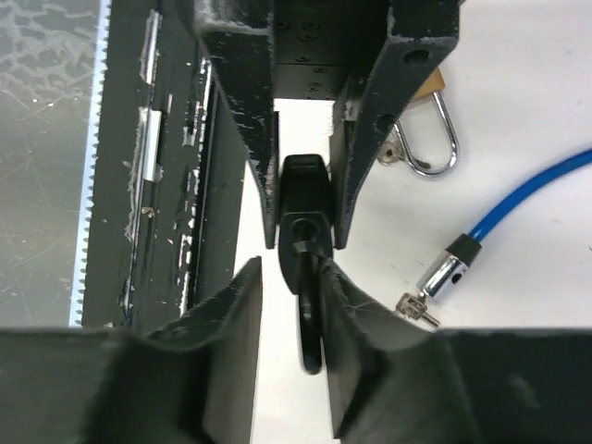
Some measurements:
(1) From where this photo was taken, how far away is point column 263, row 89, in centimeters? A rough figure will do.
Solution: approx. 12 centimeters
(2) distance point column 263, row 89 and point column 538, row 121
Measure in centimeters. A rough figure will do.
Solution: approx. 29 centimeters
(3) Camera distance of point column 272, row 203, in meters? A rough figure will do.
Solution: approx. 0.16 meters
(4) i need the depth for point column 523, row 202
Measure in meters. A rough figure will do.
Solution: approx. 0.31 meters
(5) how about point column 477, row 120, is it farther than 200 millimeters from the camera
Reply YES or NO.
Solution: YES
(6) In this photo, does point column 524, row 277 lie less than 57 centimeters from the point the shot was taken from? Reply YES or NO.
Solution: YES
